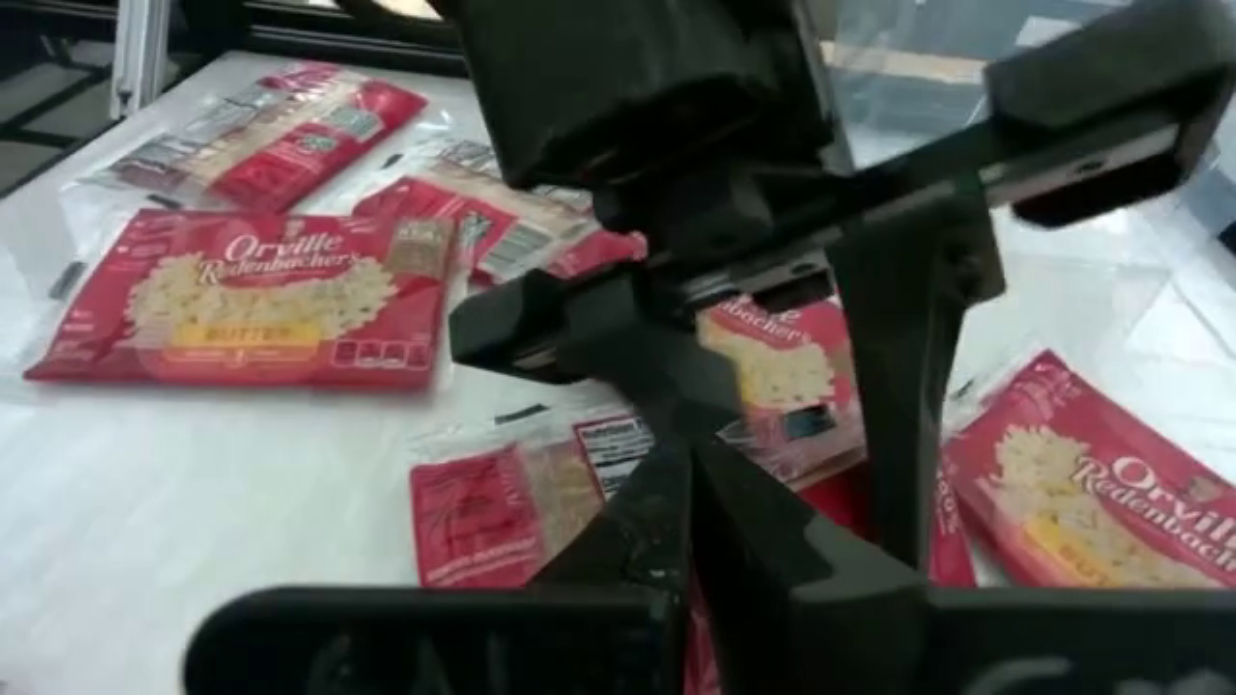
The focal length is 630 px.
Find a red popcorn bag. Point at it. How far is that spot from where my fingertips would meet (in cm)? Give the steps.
Where the fingertips would meet: at (681, 455), depth ≈ 10.9 cm
Red popcorn bag: at (228, 300), depth ≈ 26.9 cm
Ahead = object depth − fingertip depth = 26.9 − 10.9 = 16.0 cm
Right of the fingertips ≈ -18.1 cm
Down from the fingertips ≈ -4.0 cm
Straight-line distance = √(ahead² + right² + down²) = √(16.0² + (-18.1)² + (-4.0)²) = 24.5 cm
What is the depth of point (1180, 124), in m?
0.114
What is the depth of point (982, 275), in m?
0.135
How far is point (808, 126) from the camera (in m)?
0.126
